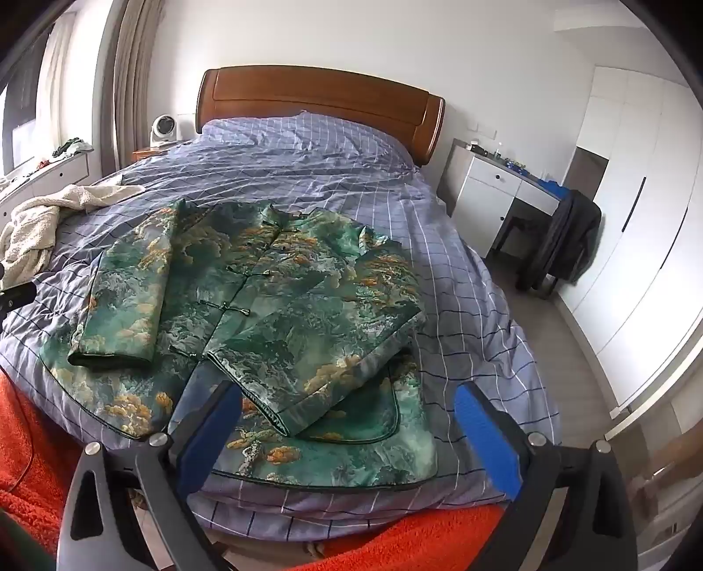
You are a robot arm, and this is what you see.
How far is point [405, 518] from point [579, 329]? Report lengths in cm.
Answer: Roughly 190.0cm.
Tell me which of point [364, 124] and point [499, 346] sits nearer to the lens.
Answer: point [499, 346]
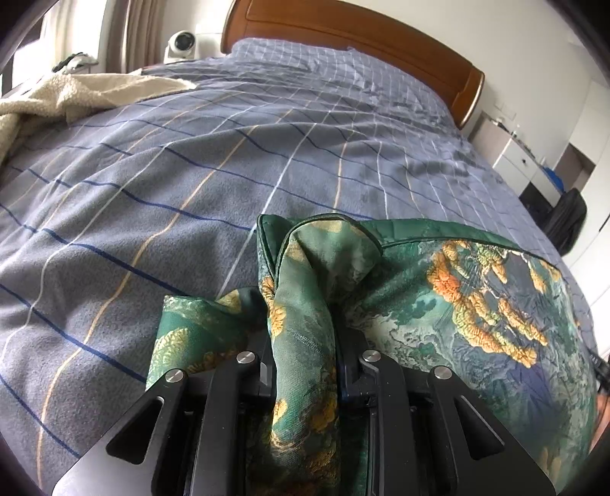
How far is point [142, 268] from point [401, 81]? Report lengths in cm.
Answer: Roughly 135.1cm.
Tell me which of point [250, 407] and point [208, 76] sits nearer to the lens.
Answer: point [250, 407]
